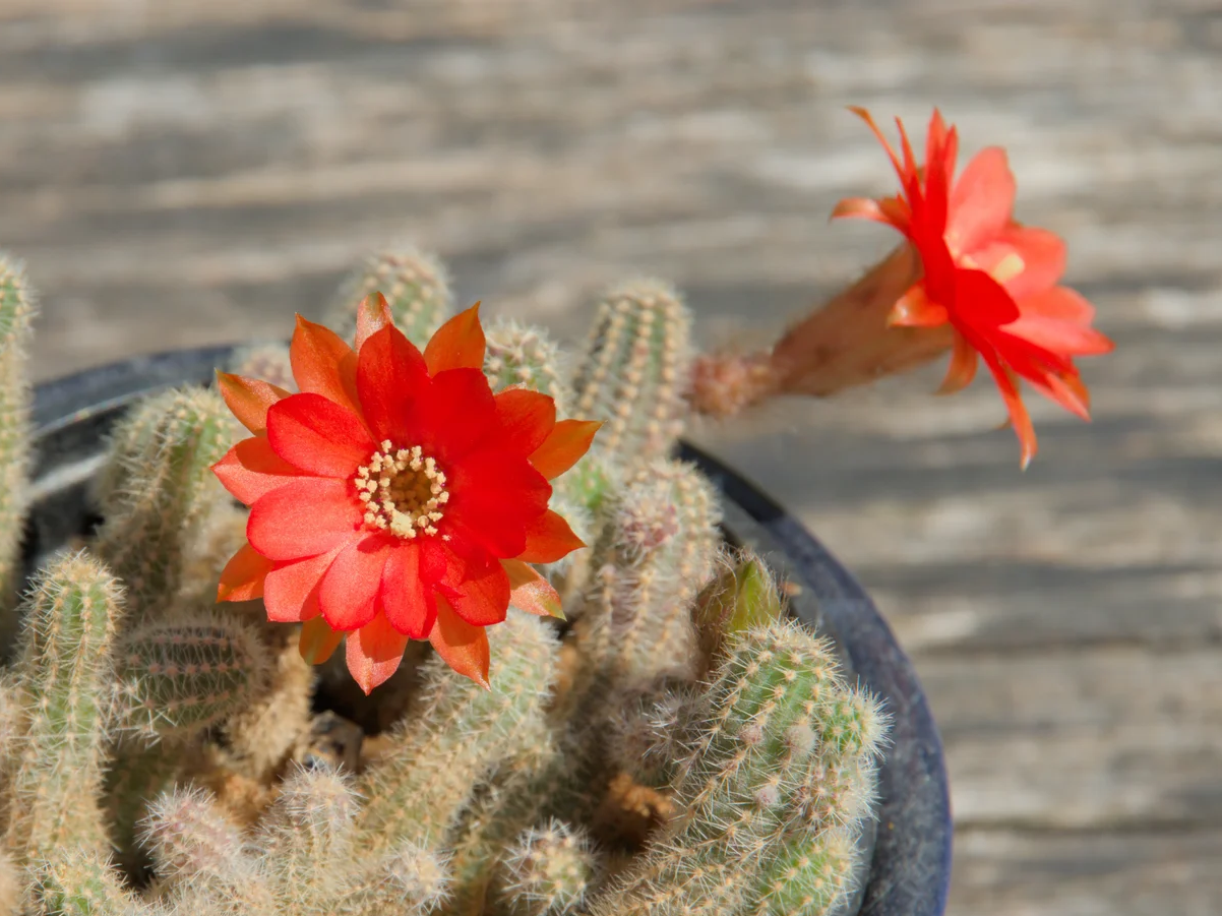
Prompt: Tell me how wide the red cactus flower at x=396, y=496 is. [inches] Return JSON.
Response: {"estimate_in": 1.6}

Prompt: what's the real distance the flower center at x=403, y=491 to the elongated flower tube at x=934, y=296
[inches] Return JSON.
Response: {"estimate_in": 2.7}

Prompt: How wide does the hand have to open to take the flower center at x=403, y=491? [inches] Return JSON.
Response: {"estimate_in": 0.4}

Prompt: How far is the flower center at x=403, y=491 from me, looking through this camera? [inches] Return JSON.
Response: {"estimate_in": 9.2}

